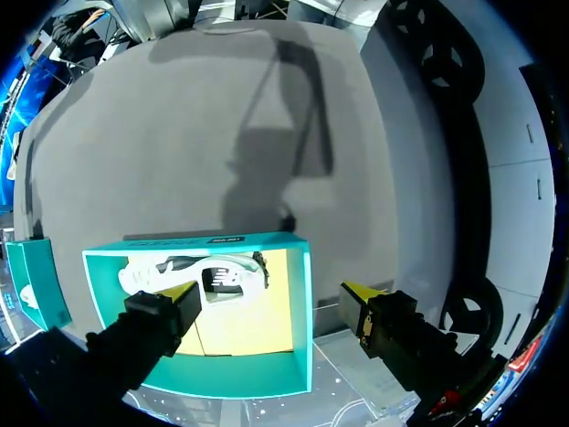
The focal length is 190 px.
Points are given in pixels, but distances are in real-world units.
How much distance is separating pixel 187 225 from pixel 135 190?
0.493 feet

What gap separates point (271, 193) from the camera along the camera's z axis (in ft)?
1.22

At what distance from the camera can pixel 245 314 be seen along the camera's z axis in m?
0.36

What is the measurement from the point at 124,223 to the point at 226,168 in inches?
10.41

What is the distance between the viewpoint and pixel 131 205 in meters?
0.32

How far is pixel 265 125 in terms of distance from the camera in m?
0.37

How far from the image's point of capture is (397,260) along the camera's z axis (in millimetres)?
424

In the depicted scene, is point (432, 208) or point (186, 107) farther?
point (432, 208)

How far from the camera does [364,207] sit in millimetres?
404

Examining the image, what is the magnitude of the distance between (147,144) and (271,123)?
277mm

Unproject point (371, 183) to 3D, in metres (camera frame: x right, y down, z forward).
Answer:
(0.198, -0.069, 0.406)

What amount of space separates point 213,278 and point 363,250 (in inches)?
12.48

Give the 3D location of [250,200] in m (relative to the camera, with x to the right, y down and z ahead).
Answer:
(-0.064, -0.024, 0.364)

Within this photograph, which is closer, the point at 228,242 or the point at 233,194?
the point at 228,242

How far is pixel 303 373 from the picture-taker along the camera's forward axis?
266mm

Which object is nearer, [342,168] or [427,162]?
[342,168]

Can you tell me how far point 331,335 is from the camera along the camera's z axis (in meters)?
0.39
